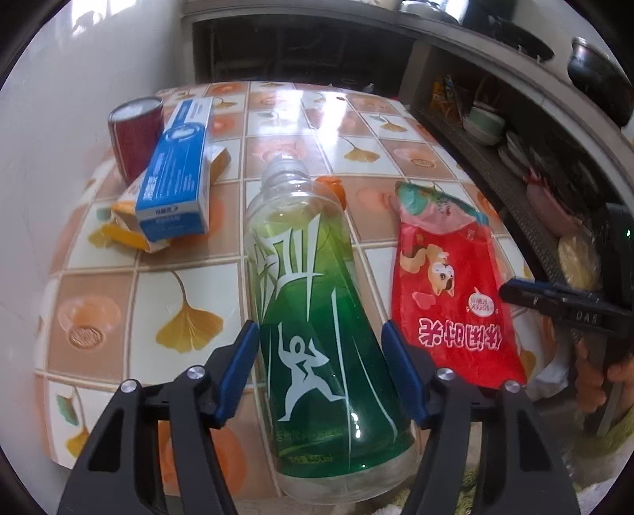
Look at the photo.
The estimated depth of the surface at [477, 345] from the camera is 17.2 cm.
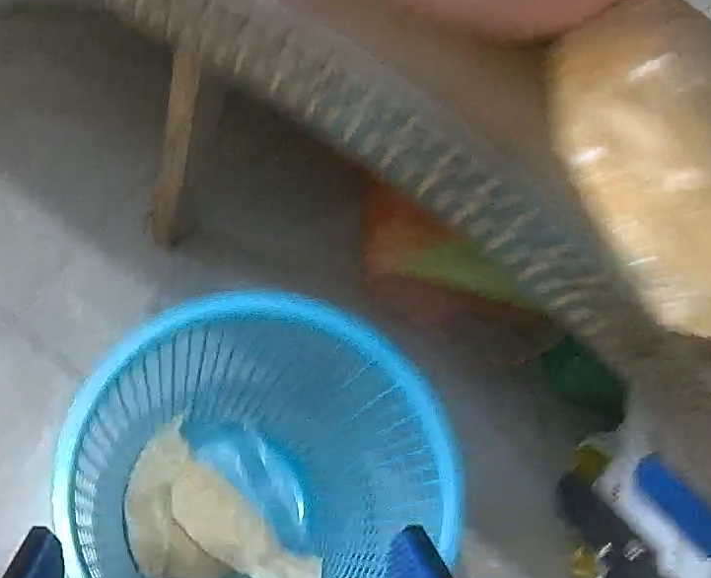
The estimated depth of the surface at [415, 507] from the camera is 43.1 cm.
